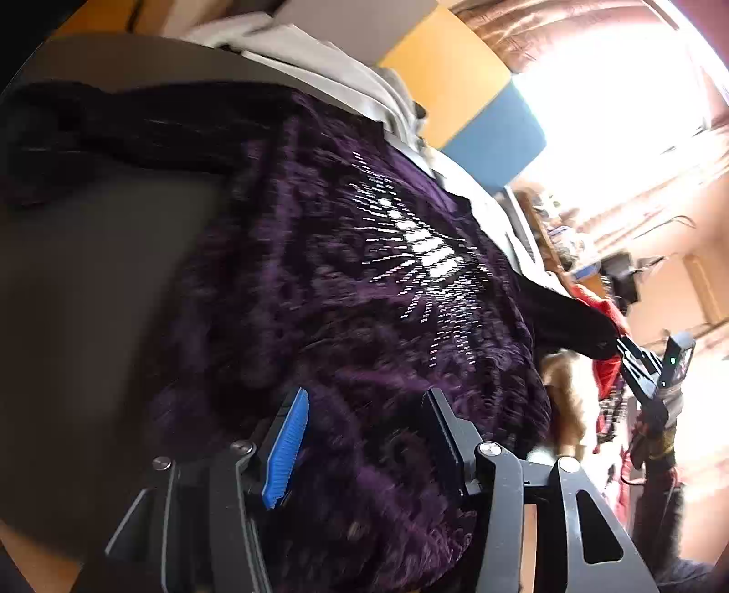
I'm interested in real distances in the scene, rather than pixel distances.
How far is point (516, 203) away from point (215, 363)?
1371 mm

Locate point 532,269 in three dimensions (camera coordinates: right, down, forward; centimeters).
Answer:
(41.6, -11.4, 58.9)

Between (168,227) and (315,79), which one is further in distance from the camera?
(315,79)

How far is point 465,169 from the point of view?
985 mm

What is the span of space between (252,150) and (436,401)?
0.210 m

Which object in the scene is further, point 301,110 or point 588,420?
point 588,420

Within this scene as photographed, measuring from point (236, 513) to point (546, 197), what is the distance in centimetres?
185.8

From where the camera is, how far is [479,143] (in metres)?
0.876

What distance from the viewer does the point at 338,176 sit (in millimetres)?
220

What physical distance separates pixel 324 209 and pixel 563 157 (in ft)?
5.313

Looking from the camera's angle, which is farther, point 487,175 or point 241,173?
point 487,175

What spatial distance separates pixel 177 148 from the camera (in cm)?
14.2

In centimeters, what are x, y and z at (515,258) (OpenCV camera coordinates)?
(35.2, -13.1, 56.7)

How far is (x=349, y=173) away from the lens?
0.229m

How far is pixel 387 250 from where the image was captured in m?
0.223

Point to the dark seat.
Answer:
(100, 283)

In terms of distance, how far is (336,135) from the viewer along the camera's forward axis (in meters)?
0.240

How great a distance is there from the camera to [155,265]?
0.120 meters
